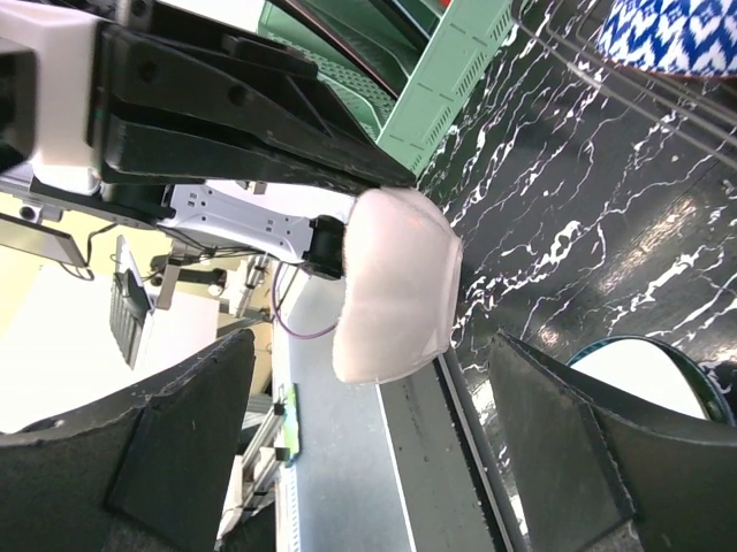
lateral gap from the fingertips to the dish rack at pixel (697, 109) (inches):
right by 9.8
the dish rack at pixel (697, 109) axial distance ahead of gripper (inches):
9.2
